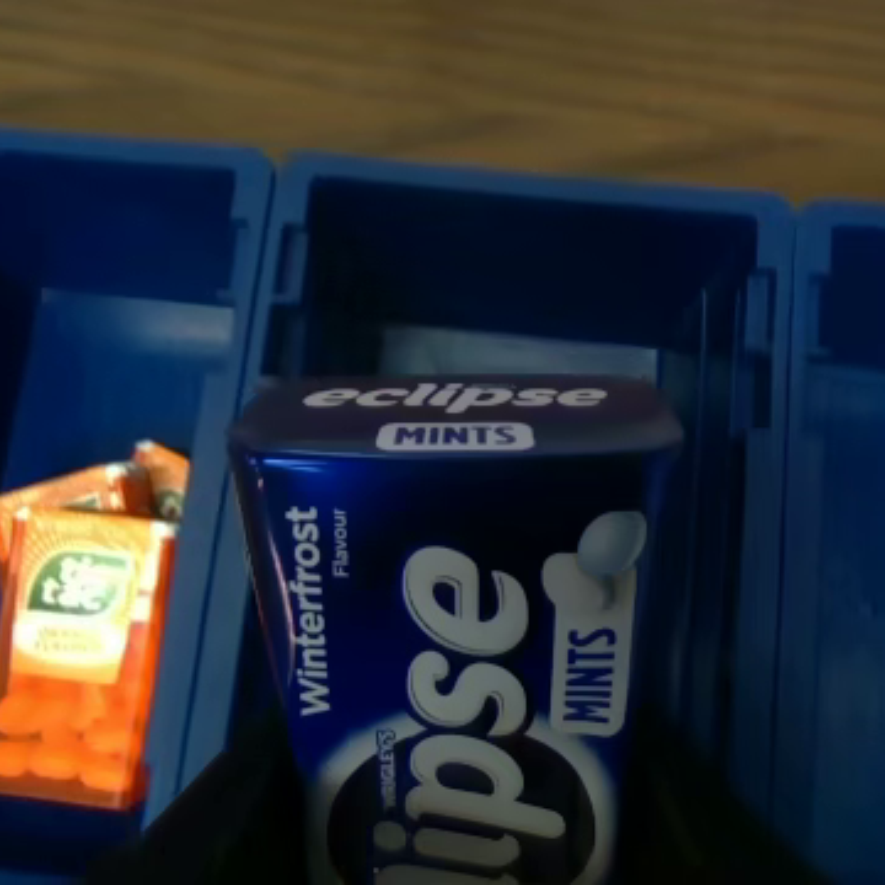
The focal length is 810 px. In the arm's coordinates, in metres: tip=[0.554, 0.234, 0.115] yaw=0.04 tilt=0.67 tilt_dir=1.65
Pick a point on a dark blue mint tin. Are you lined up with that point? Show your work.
Dark blue mint tin: pixel (463, 613)
Spot straight below the gripper: (482, 697)
Error right in the image ≈ -0.001 m
Error up in the image ≈ 0.011 m
Image right, in the arm's axes = (cos(yaw), sin(yaw)) = (cos(0.04), sin(0.04)) = (0.999, 0.040)
Image up, in the arm's axes = (-sin(yaw), cos(yaw)) = (-0.040, 0.999)
Move = error right × image right + error up × image up = -0.001 × (0.999, 0.040) + 0.011 × (-0.040, 0.999) = (-0.001, 0.011) m
Target = tip + move = (0.554, 0.234) + (-0.001, 0.011) = (0.553, 0.245) m
Distance to move = √((-0.001)² + 0.011²) = 0.011 m
Lined up (within 0.02 m)? 0.011 < 0.02, so yes
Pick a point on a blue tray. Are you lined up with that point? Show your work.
Blue tray: pixel (778, 234)
Spot straight below the gripper: (482, 697)
Error right in the image ≈ 0.053 m
Error up in the image ≈ 0.082 m
Image right, in the arm's axes = (cos(yaw), sin(yaw)) = (cos(0.04), sin(0.04)) = (0.999, 0.040)
Image up, in the arm's axes = (-sin(yaw), cos(yaw)) = (-0.040, 0.999)
Move = error right × image right + error up × image up = 0.053 × (0.999, 0.040) + 0.082 × (-0.040, 0.999) = (0.050, 0.084) m
Target = tip + move = (0.554, 0.234) + (0.050, 0.084) = (0.604, 0.318) m
Distance to move = √(0.050² + 0.084²) = 0.098 m
Lined up (within 0.02 m)? 0.098 ≥ 0.02, so no
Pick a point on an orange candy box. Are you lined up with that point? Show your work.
Orange candy box: pixel (67, 652)
Spot straight below the gripper: (482, 697)
Error right in the image ≈ -0.090 m
Error up in the image ≈ -0.001 m
Image right, in the arm's axes = (cos(yaw), sin(yaw)) = (cos(0.04), sin(0.04)) = (0.999, 0.040)
Image up, in the arm's axes = (-sin(yaw), cos(yaw)) = (-0.040, 0.999)
Move = error right × image right + error up × image up = -0.090 × (0.999, 0.040) + (-0.001) × (-0.040, 0.999) = (-0.090, -0.005) m
Target = tip + move = (0.554, 0.234) + (-0.090, -0.005) = (0.464, 0.229) m
Distance to move = √((-0.090)² + (-0.005)²) = 0.090 m
Lined up (within 0.02 m)? 0.090 ≥ 0.02, so no
